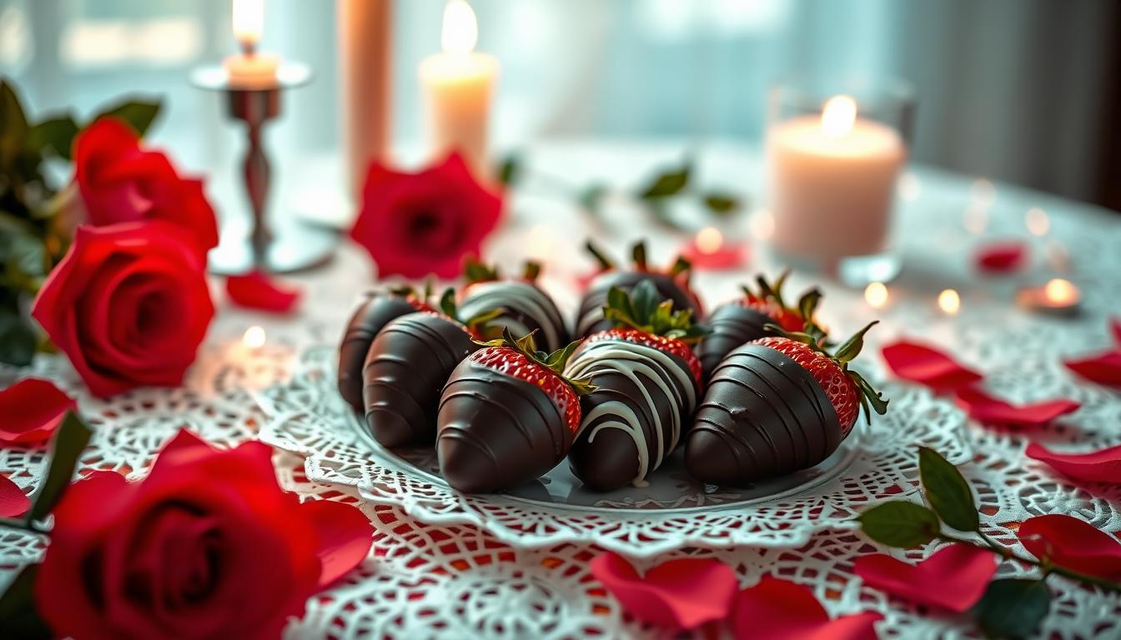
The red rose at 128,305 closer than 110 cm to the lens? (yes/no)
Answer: yes
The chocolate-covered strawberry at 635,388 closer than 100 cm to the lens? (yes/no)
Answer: yes
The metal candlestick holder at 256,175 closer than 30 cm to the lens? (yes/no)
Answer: no
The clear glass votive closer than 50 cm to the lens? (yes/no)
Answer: no
